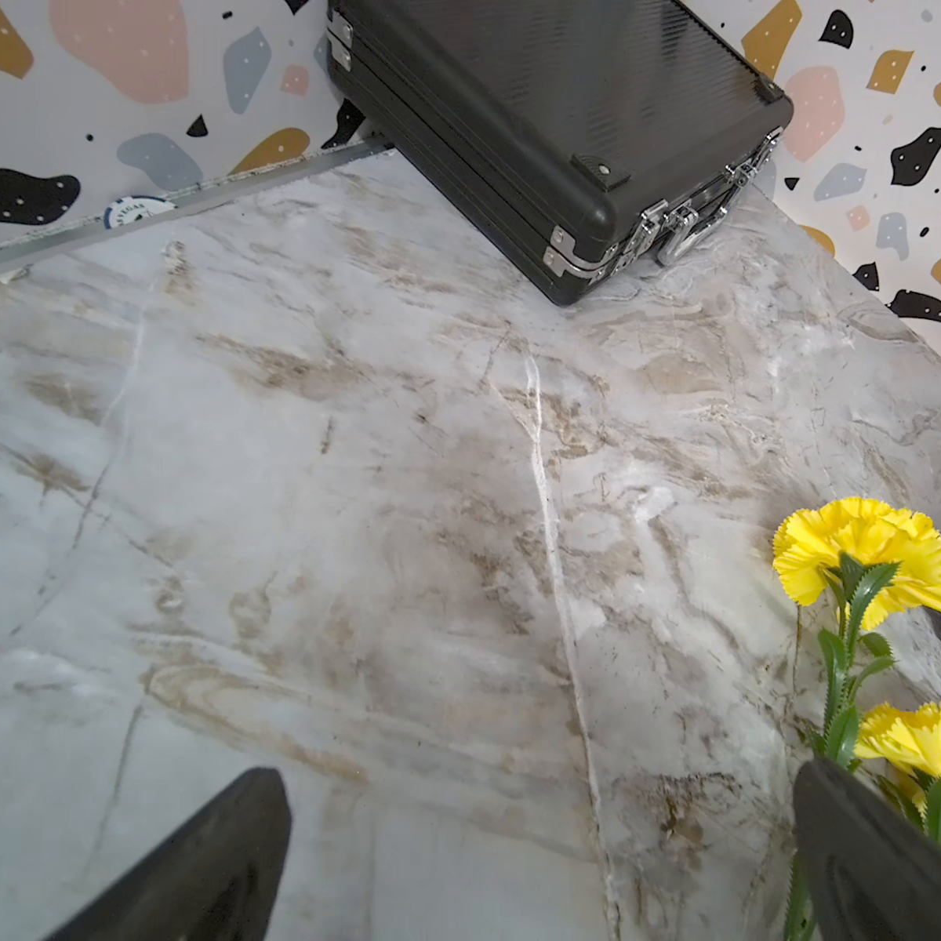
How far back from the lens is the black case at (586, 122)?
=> 28.7 centimetres
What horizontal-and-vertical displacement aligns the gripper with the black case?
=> Right: 2.6 centimetres and up: 12.5 centimetres
